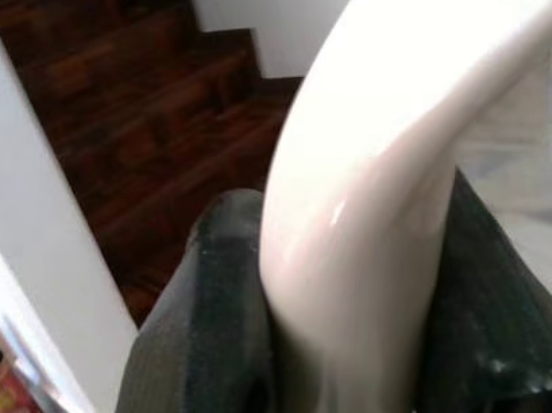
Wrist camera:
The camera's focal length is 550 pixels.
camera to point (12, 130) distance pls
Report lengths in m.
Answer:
0.766m
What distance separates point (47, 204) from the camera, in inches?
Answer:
32.0in
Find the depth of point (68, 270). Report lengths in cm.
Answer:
84.6cm
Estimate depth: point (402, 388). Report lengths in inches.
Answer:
2.7in
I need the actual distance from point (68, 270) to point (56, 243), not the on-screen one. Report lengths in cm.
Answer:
4.9cm
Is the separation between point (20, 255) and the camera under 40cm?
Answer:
No
